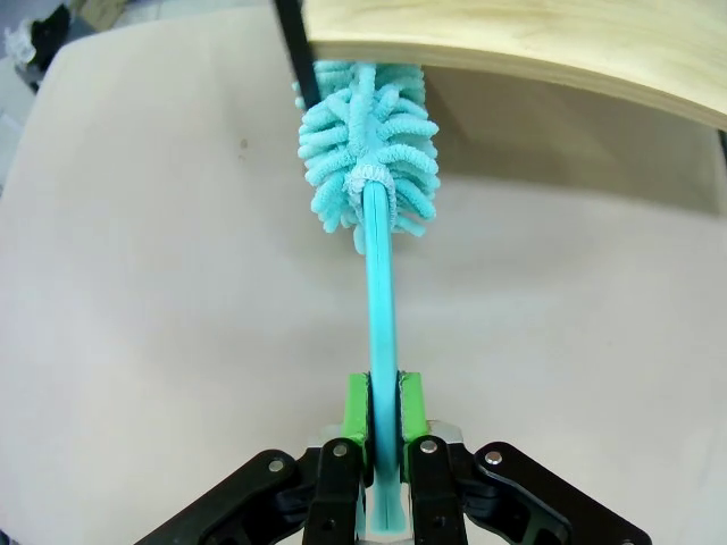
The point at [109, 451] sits 28cm from the camera.
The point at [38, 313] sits 30cm from the camera.
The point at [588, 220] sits 30cm from the camera.
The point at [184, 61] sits 34cm from the camera.
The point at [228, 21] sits 35cm from the camera.
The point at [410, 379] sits 14cm from the camera.
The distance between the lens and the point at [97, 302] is 30cm.
